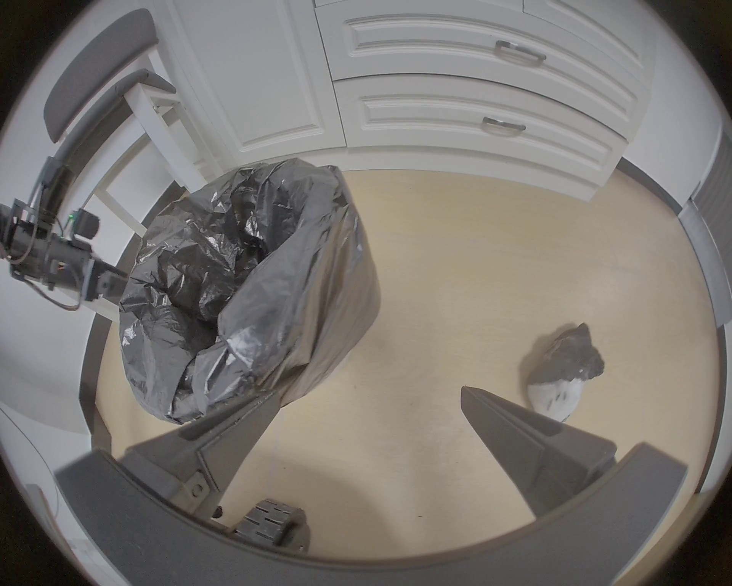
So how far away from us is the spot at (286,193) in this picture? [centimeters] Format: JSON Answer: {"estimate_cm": 14.2}
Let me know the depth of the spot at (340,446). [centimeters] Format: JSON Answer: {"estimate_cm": 25.6}
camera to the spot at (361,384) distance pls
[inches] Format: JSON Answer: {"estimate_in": 11.7}
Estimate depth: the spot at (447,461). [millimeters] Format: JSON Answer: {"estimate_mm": 226}
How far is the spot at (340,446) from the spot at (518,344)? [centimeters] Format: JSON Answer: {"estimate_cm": 33.6}
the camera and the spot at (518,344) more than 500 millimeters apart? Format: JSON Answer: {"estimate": false}
